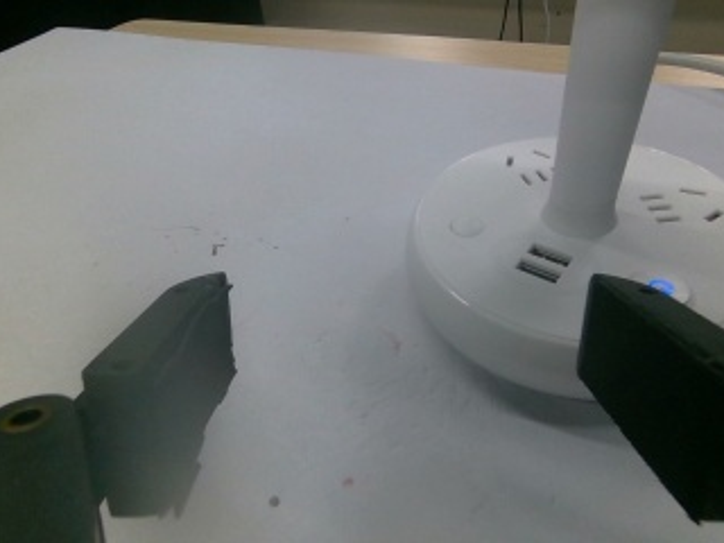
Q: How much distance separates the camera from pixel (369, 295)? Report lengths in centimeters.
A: 19.6
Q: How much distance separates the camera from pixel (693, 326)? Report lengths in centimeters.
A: 7.5
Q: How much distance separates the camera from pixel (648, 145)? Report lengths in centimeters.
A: 24.7
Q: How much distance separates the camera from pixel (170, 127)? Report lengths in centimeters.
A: 33.3
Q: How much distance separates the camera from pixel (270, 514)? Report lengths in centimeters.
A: 13.9
